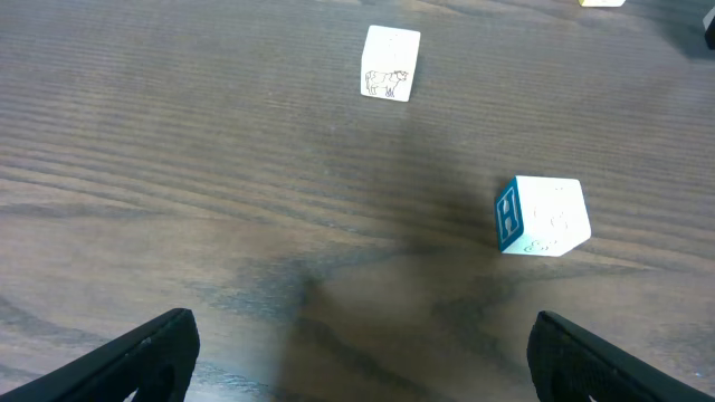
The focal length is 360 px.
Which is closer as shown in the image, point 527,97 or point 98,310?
point 98,310

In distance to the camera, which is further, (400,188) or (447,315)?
(400,188)

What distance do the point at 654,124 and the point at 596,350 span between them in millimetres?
224

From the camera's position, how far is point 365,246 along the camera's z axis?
0.19 m

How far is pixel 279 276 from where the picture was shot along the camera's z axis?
0.595 feet

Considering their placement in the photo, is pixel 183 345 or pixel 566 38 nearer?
pixel 183 345

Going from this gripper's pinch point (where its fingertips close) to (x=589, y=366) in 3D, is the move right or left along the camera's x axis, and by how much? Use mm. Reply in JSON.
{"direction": "right", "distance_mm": 46}

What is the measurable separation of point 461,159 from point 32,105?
0.26 m

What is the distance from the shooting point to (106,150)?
209 millimetres

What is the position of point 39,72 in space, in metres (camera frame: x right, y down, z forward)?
(-0.206, -0.084, 0.231)

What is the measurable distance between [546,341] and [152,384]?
0.300 ft

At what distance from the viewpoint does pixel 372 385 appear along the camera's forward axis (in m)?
0.16

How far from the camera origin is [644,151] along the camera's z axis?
21.9cm

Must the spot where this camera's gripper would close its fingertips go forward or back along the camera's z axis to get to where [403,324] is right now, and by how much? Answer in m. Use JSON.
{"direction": "forward", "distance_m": 0.078}

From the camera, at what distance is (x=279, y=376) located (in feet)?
0.54

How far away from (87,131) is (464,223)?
22.6cm

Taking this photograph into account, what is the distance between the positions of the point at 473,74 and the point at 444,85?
2.3 cm

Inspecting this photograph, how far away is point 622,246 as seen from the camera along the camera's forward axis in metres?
0.19

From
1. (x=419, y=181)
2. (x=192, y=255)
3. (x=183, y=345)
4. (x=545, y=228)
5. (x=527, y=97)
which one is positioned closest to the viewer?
(x=183, y=345)

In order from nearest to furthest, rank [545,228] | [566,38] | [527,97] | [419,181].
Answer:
[545,228]
[419,181]
[527,97]
[566,38]

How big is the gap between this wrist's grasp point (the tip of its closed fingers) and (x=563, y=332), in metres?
0.05

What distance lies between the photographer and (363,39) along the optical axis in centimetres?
24.9

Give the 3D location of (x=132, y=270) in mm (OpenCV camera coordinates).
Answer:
(-114, 35, 181)

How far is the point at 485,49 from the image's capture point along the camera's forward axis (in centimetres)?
25.0

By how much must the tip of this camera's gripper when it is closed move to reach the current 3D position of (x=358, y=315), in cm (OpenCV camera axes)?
(0.0, 2.1, 7.9)

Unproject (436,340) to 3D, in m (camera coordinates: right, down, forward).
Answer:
(0.036, 0.065, 0.171)

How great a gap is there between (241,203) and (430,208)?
0.10 meters
